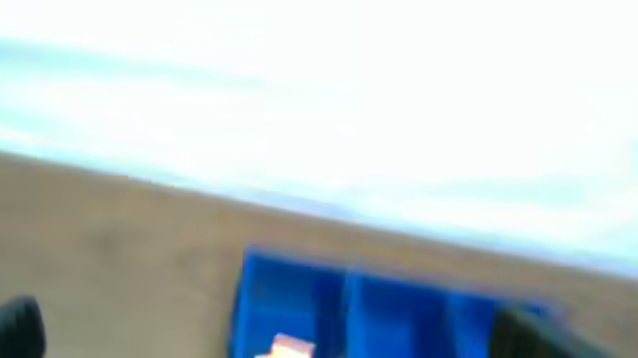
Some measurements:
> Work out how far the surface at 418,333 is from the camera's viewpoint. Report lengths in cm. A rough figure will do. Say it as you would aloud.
fifty centimetres
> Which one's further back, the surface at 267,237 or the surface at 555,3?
the surface at 267,237
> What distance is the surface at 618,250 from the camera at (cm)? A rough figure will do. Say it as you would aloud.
sixty-one centimetres
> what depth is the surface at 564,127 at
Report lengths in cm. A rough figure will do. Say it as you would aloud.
forty-seven centimetres
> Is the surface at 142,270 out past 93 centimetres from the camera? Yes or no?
no
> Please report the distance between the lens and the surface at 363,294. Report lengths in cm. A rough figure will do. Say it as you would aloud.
forty-six centimetres
